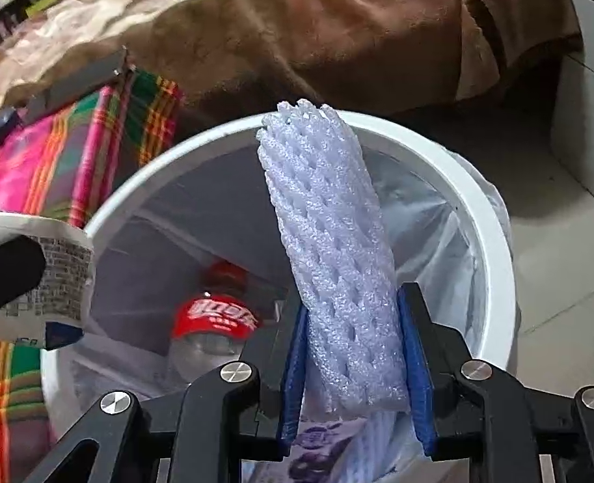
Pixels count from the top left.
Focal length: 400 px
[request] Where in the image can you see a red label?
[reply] <215, 319>
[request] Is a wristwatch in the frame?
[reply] no
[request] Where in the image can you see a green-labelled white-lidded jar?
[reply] not in the image
